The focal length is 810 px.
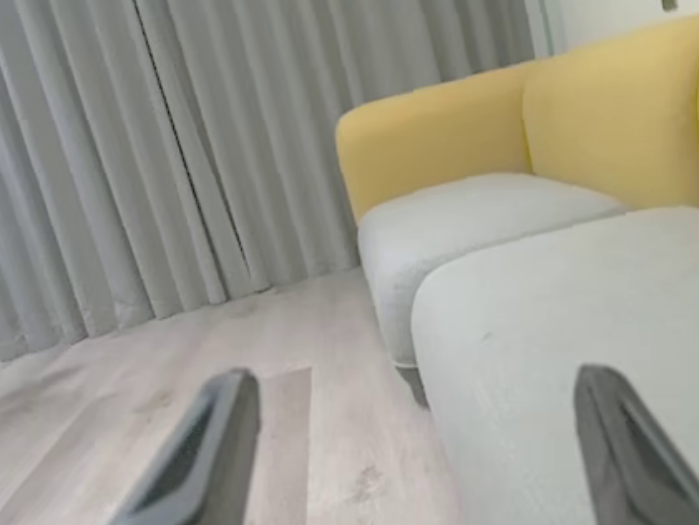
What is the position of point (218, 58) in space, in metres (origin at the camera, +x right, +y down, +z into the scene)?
(-0.520, -0.813, 3.381)

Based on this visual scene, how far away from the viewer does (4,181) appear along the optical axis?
3415 mm

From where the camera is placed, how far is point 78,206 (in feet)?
11.280

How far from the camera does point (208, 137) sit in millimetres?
3424

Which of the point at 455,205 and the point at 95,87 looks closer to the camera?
the point at 455,205

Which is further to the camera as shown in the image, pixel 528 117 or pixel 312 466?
pixel 528 117

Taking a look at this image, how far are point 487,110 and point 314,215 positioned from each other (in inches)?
43.58

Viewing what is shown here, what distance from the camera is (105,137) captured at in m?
3.408

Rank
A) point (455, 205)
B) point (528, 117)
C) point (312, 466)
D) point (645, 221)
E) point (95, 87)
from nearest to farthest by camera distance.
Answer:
point (645, 221) < point (312, 466) < point (455, 205) < point (528, 117) < point (95, 87)

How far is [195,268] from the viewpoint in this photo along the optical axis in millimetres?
3491

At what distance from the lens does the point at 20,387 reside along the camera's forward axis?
2912 millimetres

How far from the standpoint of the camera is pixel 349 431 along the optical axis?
5.657ft

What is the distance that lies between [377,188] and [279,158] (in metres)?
0.883

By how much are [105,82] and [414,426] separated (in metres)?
2.303

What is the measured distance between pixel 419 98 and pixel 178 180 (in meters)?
1.224

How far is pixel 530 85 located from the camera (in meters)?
2.481

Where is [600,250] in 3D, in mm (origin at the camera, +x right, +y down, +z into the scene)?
(369, -19, 1176)

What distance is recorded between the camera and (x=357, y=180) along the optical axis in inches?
106.42

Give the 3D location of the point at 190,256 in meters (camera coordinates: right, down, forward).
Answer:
(-0.664, -0.020, 3.486)

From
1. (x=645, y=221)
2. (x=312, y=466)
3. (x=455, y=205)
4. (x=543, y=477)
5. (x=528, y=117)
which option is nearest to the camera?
(x=543, y=477)

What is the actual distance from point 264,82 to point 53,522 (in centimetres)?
216.5

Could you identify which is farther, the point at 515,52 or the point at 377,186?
the point at 515,52

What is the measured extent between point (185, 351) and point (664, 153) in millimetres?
1793
